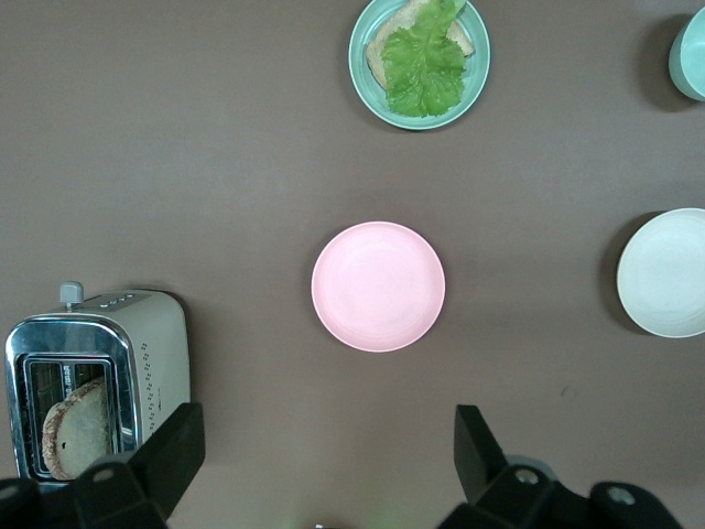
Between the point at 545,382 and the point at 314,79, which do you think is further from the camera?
the point at 545,382

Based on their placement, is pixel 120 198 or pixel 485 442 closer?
pixel 485 442

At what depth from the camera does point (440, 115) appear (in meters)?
0.619

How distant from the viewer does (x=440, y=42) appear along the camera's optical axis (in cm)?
57.9

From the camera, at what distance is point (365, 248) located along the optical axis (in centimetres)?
65.5

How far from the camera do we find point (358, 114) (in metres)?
0.630

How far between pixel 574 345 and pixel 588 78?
408 mm

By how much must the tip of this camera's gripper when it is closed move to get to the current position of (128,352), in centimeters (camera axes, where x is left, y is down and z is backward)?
(26.4, 3.7, -34.6)

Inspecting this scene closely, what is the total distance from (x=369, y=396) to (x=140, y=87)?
588 mm

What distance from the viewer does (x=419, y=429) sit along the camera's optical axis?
70.6 cm

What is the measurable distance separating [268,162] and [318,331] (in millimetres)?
272

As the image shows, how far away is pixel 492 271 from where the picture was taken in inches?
26.23

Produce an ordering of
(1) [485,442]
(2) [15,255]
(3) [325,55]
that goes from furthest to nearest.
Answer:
(2) [15,255]
(3) [325,55]
(1) [485,442]

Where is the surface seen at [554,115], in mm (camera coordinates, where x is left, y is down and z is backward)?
(-295, -229, -631)

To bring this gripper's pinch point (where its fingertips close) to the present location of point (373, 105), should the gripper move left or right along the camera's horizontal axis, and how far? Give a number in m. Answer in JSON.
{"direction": "right", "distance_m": 0.036}

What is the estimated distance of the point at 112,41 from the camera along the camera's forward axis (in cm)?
61.4

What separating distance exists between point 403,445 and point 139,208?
0.568 metres

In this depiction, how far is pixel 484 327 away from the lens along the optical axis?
0.680 metres

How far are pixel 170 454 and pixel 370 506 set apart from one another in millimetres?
702

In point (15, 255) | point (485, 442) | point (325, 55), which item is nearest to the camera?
point (485, 442)

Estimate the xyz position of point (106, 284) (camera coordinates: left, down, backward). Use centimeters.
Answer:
(39.3, 2.5, -66.8)

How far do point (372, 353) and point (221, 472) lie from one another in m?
0.329

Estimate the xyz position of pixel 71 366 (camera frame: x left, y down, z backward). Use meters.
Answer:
(0.348, 0.118, -0.516)

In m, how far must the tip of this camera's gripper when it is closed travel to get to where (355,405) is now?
0.559

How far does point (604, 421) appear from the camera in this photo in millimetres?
704

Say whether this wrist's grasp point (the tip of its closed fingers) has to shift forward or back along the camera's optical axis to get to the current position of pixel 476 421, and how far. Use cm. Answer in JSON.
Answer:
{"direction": "back", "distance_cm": 2.9}

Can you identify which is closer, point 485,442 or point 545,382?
point 485,442
